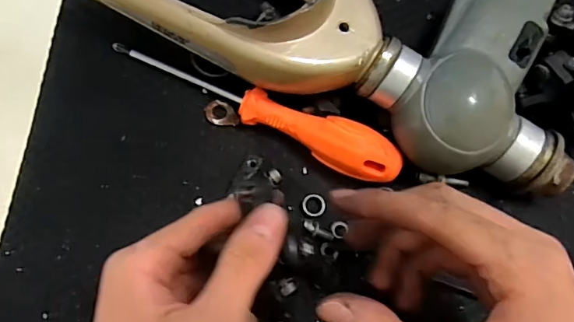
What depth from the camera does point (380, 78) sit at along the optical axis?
27.3 centimetres

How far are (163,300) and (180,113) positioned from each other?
0.144m

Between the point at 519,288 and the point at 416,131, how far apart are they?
11.3 cm

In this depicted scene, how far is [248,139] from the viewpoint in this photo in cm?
30.5

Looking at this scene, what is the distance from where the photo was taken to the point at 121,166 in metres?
0.288

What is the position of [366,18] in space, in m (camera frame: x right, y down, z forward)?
(0.047, -0.086, 0.277)

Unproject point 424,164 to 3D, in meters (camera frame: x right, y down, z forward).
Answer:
(0.082, 0.002, 0.282)

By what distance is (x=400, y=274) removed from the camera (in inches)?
9.67

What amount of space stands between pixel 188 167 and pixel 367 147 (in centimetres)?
11.3

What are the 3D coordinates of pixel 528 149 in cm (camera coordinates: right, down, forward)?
(14.0, -0.7, 27.7)

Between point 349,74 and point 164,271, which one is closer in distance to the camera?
point 164,271

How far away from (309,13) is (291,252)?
14.1 cm

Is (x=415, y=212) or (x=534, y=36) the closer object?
(x=415, y=212)

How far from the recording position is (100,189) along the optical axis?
282mm

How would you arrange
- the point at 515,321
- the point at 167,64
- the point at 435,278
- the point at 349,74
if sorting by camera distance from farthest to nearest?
the point at 167,64 → the point at 349,74 → the point at 435,278 → the point at 515,321

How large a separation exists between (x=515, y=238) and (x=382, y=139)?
0.115 meters

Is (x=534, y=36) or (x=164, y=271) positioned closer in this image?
(x=164, y=271)

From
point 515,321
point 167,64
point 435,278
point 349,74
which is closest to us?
point 515,321

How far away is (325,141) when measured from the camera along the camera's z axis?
28.6cm

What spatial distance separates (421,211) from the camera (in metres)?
0.195

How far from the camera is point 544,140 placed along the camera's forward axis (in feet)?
0.915

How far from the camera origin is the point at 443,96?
269mm

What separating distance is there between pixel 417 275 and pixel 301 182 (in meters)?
0.092
